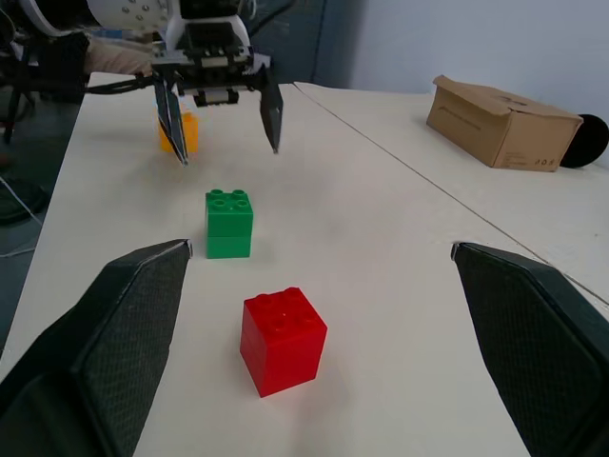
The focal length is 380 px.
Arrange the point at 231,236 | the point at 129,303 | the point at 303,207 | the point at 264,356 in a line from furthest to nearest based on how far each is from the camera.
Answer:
the point at 303,207, the point at 231,236, the point at 264,356, the point at 129,303

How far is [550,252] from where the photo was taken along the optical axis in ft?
1.104

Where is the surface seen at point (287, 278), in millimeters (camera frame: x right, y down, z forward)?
(-8, 35, 252)

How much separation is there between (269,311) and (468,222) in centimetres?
26.5

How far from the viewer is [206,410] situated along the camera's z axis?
165mm

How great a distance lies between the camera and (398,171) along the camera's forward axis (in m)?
0.454

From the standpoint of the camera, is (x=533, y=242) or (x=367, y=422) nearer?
(x=367, y=422)

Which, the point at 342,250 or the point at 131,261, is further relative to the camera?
the point at 342,250

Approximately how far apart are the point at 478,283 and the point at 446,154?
501 millimetres

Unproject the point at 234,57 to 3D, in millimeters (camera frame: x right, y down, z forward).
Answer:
(-49, -127, 282)

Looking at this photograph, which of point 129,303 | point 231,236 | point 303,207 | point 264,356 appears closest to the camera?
point 129,303

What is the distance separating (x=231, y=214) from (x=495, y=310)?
0.621 feet

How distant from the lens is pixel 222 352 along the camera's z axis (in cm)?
19.3

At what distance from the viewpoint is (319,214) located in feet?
1.080

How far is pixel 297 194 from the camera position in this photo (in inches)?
13.96

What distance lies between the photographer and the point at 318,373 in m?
0.191

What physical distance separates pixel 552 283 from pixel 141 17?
0.359 m

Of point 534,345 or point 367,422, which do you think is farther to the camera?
point 367,422

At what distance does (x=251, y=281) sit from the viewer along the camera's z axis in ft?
0.805

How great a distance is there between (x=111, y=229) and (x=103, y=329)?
0.776 feet

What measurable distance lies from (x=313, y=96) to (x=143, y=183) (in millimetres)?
490

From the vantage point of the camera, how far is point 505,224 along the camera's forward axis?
37.6 centimetres

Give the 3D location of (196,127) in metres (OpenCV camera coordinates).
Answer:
(-0.110, -0.106, 0.400)
